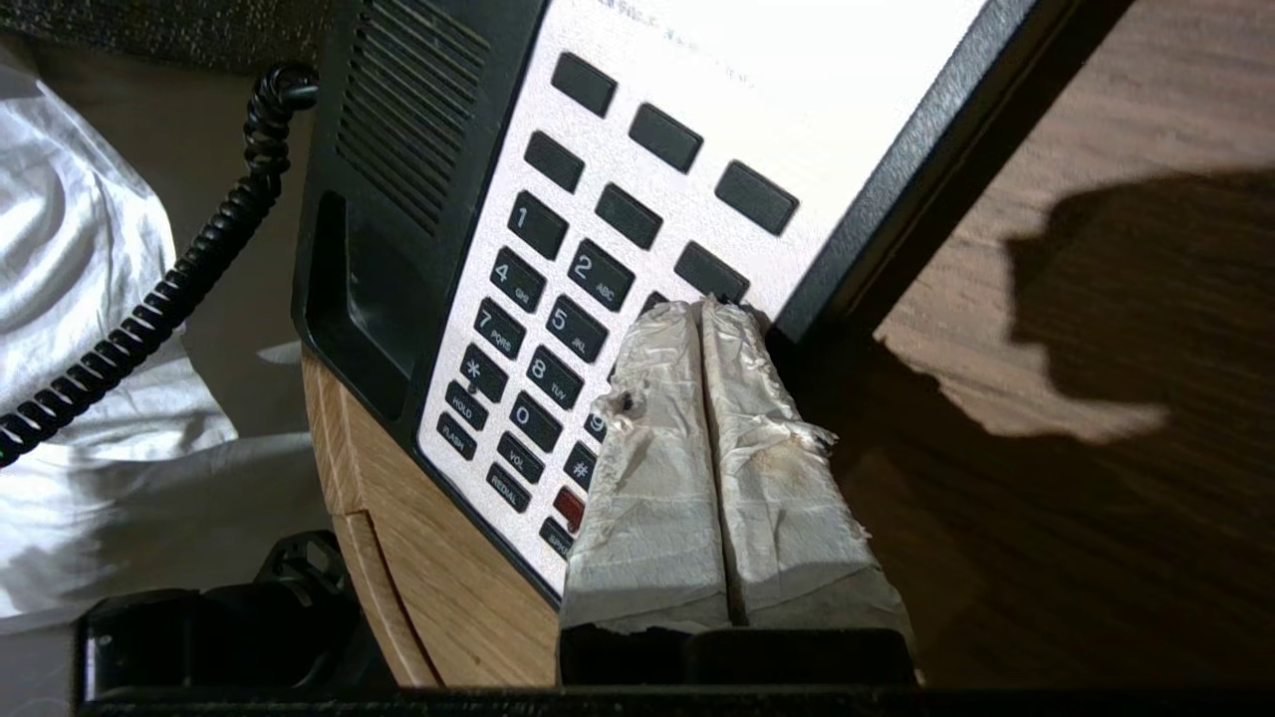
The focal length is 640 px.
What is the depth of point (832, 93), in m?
0.112
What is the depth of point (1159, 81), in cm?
11.6
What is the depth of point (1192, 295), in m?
0.119
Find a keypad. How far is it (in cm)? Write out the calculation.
Position in the image: (558, 329)
Edges: (553, 309), (600, 349)
Span in the image = sqrt((600 - 553)**2 + (349 - 309)**2) = 62 px
Physical span ~ 1.6 cm
Depth = focal length * physical span / span in the image = 640 * 1.6 / 62 = 16.5 cm
